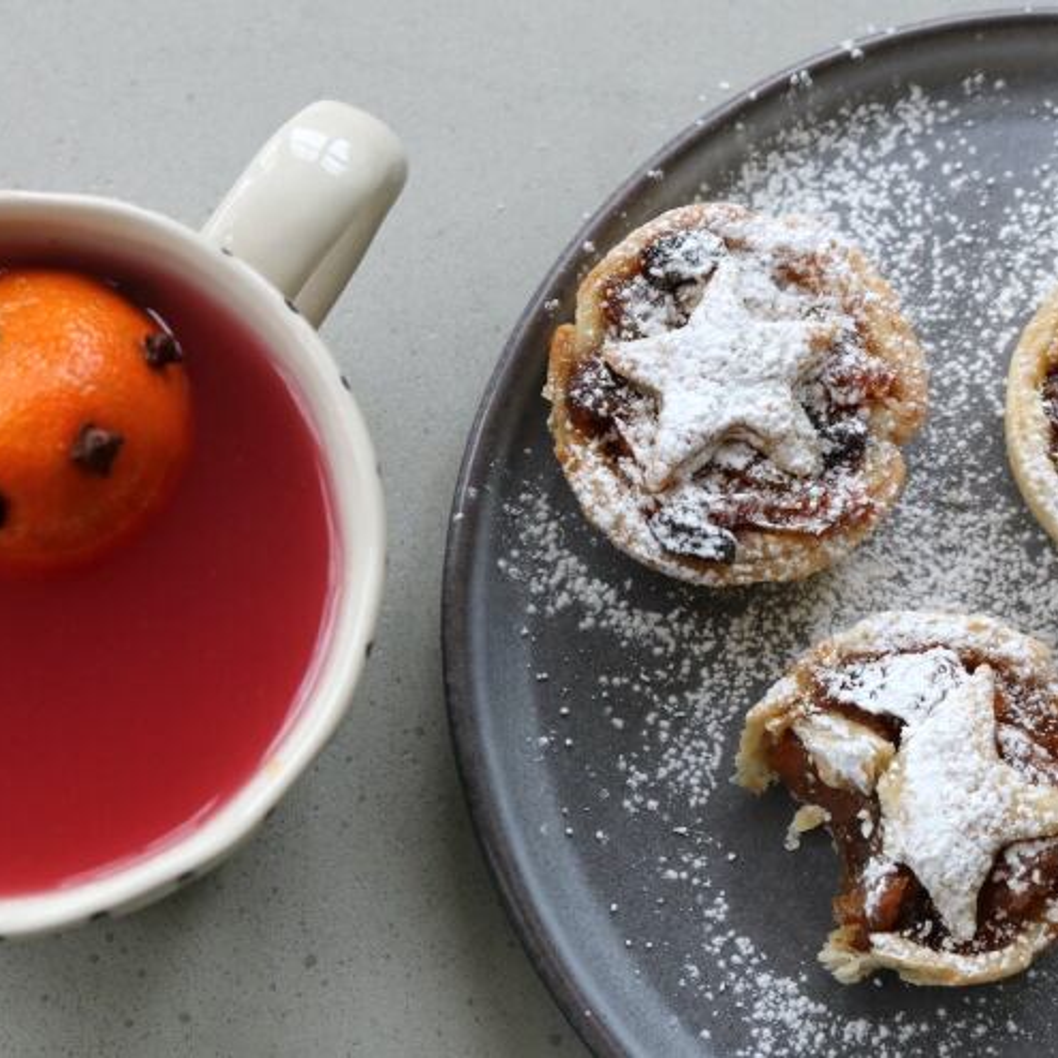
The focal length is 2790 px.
point-to-point distance the mandarin orange at (33,419)–the mince pie at (734,396) ... 13.6cm
depth at the mince pie at (734,396) ... 48.9cm
the white ceramic mug at (227,263) camera range ... 42.2cm
